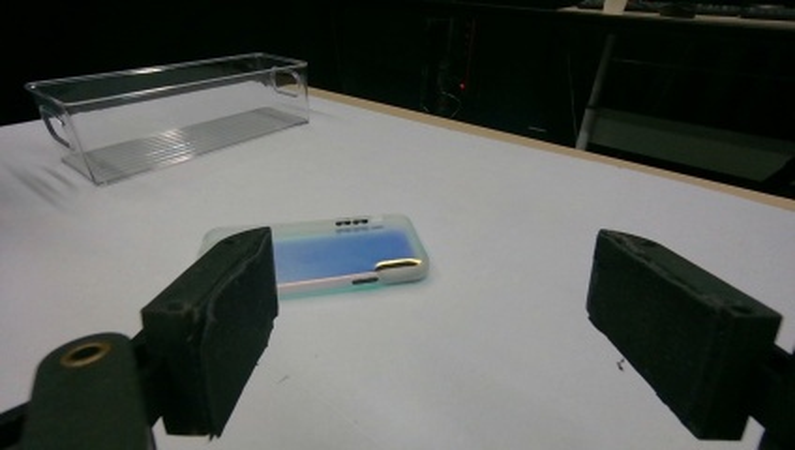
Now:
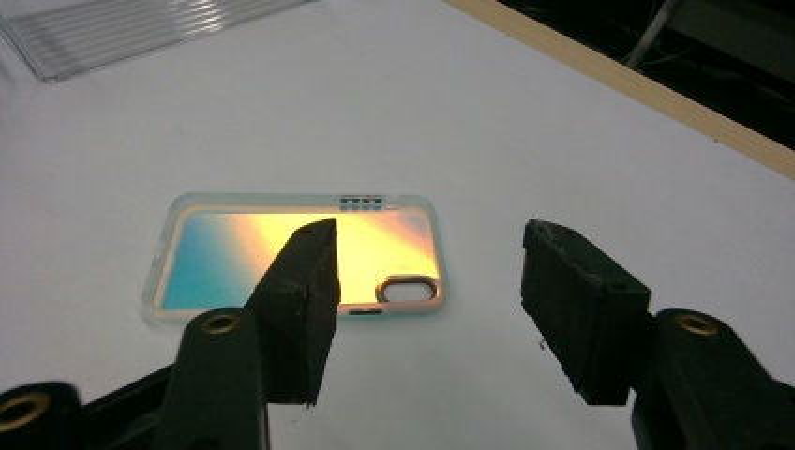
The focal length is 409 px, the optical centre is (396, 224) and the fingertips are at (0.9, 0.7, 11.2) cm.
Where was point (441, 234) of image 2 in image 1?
[420, 235]
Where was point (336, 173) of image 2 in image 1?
[331, 210]
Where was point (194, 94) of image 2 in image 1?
[213, 181]
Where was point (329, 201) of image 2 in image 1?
[326, 226]
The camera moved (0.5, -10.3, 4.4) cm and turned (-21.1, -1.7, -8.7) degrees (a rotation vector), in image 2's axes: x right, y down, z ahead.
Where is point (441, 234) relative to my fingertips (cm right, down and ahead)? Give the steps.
In image 1: (420, 235)
Lens distortion: small
Without the rotation = (420, 235) rotated by (21.1, 1.7, 8.7) degrees = (444, 84)
Shift in y = 84 − 234 = -150 px
Pixels from centre = 84 − 224 = -140 px
Depth = (focal length × move down − pixels from centre × move ahead) ÷ shift = (409 × (-10.3) − (-140) × 4.4) ÷ (-150) = (-4212.7 − (-616)) ÷ (-150) = -3596.7 ÷ (-150) = 24.0 cm
Right of the camera = (x − centre x) × depth ÷ focal length = (441 − 396) × 24.0 ÷ 409 = 2.6 cm
Down from the camera = (y − centre y) × depth ÷ focal length = (234 − 224) × 24.0 ÷ 409 = 0.6 cm
Offset = (right, down, depth) − fingertips = (2.6, 0.6, 24.0) − (0.9, 0.7, 11.2) = (1.7, -0.1, 12.8) cm
Between the fingers? no
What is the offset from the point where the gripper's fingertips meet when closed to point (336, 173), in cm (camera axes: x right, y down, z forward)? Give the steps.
In image 1: (331, 210)
Lens distortion: small
Without the rotation = (331, 210) rotated by (21.1, 1.7, 8.7) degrees = (353, 41)
Shift in y = 41 − 173 = -132 px
Pixels from centre = 41 − 224 = -183 px
Depth = (focal length × move down − pixels from centre × move ahead) ÷ shift = (409 × (-10.3) − (-183) × 4.4) ÷ (-132) = (-4212.7 − (-805.2)) ÷ (-132) = -3407.5 ÷ (-132) = 25.8 cm
Right of the camera = (x − centre x) × depth ÷ focal length = (336 − 396) × 25.8 ÷ 409 = -3.8 cm
Down from the camera = (y − centre y) × depth ÷ focal length = (173 − 224) × 25.8 ÷ 409 = -3.2 cm
Offset = (right, down, depth) − fingertips = (-3.8, -3.2, 25.8) − (0.9, 0.7, 11.2) = (-4.7, -3.9, 14.6) cm
Between the fingers? no
